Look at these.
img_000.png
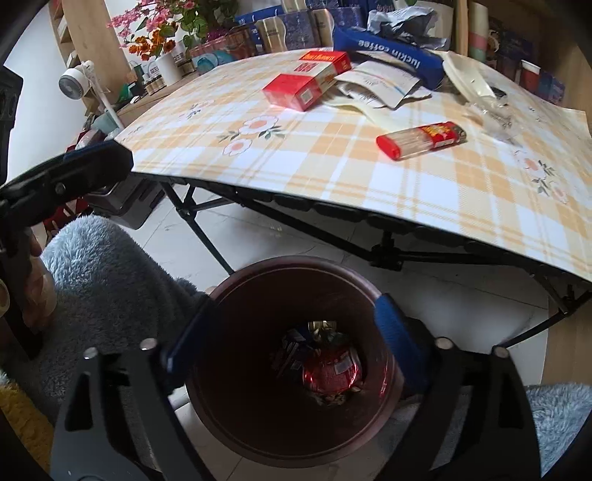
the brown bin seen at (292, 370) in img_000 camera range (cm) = 36.0
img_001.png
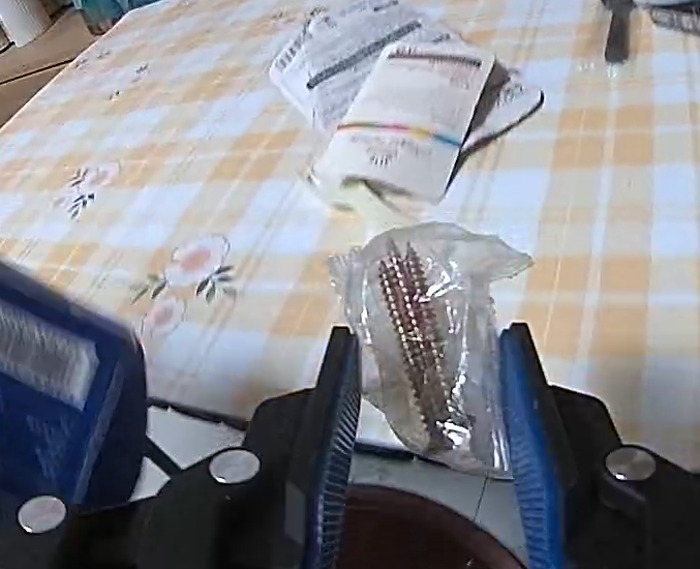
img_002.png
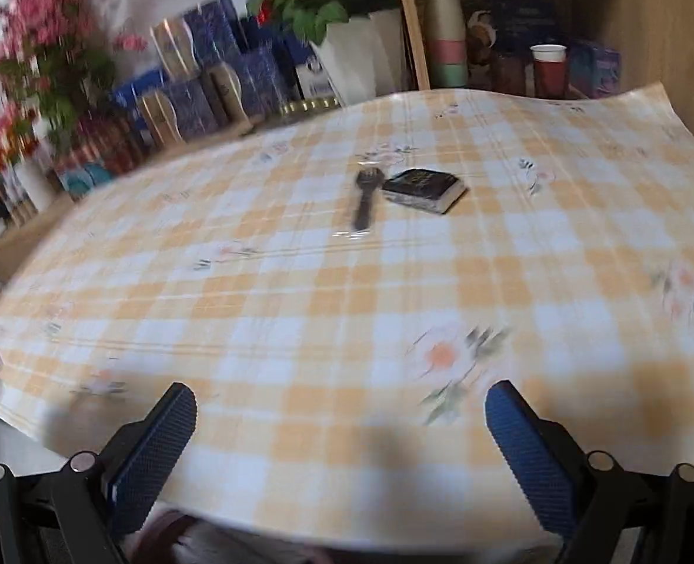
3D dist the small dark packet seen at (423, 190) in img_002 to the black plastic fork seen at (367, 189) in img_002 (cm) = 7.2
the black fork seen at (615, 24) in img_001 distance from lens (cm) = 34.4
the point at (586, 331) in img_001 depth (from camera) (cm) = 21.6
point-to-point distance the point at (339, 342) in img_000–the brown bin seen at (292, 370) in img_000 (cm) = 10.0
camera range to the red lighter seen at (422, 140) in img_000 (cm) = 13.3
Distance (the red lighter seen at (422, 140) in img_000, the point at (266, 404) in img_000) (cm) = 39.9
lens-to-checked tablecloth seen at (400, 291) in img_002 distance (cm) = 24.9
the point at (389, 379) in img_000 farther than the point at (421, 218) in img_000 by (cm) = 8.3
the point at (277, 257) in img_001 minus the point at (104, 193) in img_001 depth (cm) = -11.8
